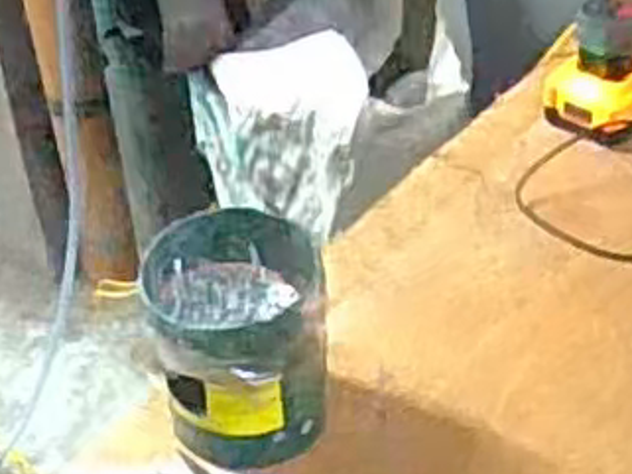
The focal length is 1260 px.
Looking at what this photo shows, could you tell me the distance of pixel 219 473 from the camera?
0.778m

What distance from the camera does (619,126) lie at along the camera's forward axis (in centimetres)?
102.7

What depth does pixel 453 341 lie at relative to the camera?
877mm

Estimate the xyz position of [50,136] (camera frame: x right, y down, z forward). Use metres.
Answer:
(-0.421, -0.158, 1.984)

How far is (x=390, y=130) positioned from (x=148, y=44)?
352 millimetres

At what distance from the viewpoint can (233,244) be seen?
0.813 meters

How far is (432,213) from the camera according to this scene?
991 millimetres

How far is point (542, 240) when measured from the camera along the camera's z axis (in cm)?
95.4

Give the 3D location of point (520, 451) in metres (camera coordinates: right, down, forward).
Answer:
(0.130, 0.137, 0.801)

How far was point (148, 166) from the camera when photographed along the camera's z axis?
62.88 inches

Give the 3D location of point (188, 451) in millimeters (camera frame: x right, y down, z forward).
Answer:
(-82, 137, 792)

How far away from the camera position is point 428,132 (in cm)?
120.0

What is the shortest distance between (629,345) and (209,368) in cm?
30.1

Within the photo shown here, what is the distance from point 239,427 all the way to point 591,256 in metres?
0.322

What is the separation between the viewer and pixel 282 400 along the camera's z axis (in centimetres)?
76.4
